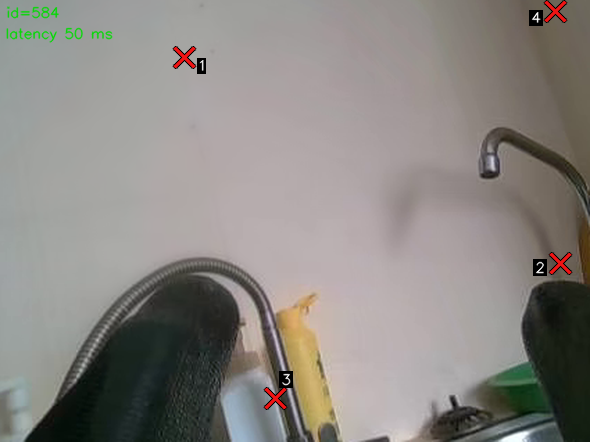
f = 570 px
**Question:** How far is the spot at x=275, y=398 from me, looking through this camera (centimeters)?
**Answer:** Roughly 56.7cm.

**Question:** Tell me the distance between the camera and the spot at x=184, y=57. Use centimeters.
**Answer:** Roughly 74.1cm.

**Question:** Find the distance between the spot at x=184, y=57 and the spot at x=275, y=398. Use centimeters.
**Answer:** Roughly 43.9cm.

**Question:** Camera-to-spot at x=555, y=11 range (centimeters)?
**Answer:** Roughly 85.0cm.

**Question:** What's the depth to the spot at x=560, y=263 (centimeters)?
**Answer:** Roughly 77.4cm.

